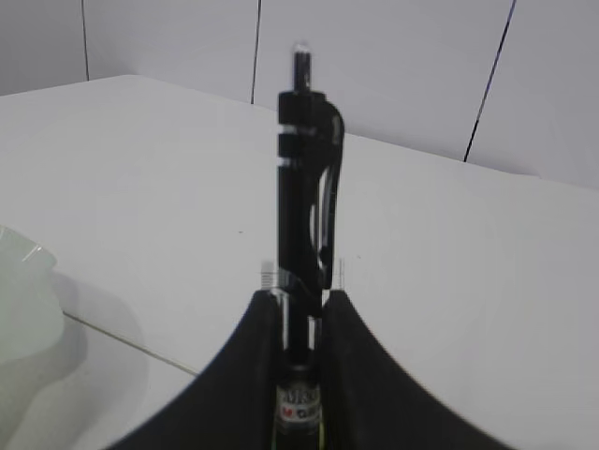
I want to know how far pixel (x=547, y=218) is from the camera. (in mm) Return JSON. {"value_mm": 585}
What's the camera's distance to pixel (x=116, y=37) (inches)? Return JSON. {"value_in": 37.6}
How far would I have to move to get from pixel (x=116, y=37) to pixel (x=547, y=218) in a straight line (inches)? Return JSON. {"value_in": 34.0}
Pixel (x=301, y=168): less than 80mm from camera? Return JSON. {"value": false}
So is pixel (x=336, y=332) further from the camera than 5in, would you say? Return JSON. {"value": false}
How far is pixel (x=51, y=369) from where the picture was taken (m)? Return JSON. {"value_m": 0.280}
